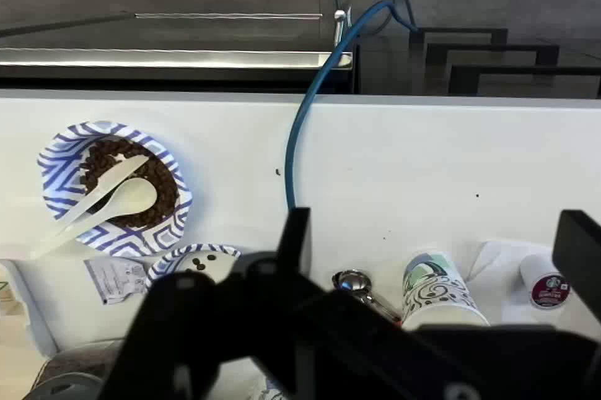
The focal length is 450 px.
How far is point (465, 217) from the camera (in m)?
0.503
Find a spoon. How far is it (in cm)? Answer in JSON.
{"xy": [134, 196], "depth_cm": 48.4}
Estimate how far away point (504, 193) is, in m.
0.489
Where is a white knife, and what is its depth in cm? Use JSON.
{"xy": [112, 178], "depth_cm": 47.4}
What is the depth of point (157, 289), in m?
0.106
